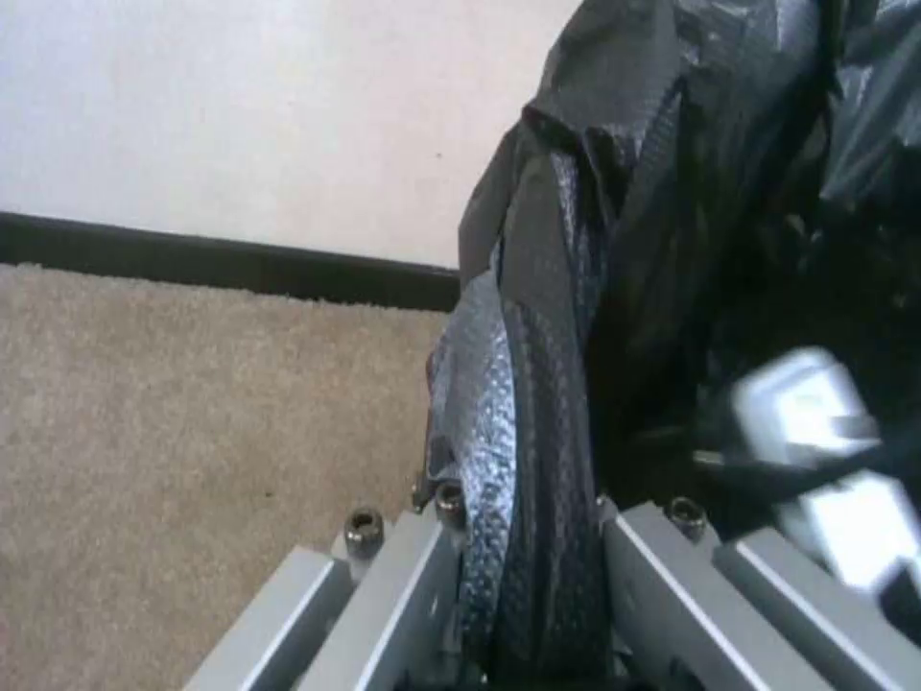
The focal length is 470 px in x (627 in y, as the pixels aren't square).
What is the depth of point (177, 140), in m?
0.452
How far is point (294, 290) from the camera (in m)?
0.572
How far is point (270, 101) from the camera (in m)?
0.439
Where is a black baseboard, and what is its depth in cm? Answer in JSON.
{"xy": [87, 248], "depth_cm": 51.1}
